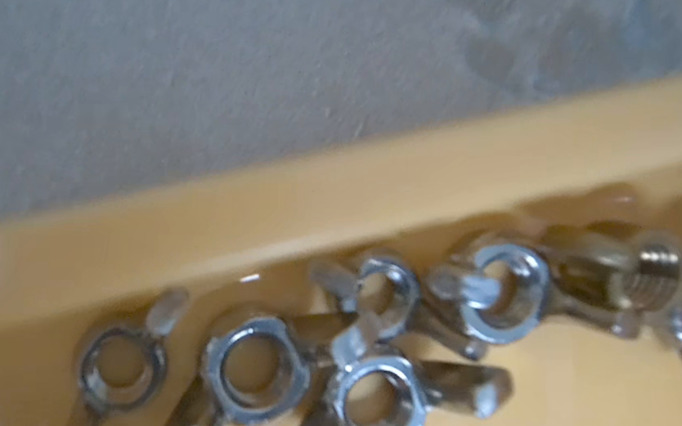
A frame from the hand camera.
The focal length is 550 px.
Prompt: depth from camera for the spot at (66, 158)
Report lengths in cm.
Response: ~8.6 centimetres

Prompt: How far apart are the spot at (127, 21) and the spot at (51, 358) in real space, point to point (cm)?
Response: ~5.4 centimetres

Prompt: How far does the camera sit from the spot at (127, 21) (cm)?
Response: ~8.9 centimetres

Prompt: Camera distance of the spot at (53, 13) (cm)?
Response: ~8.5 centimetres

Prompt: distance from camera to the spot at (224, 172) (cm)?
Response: ~9.6 centimetres

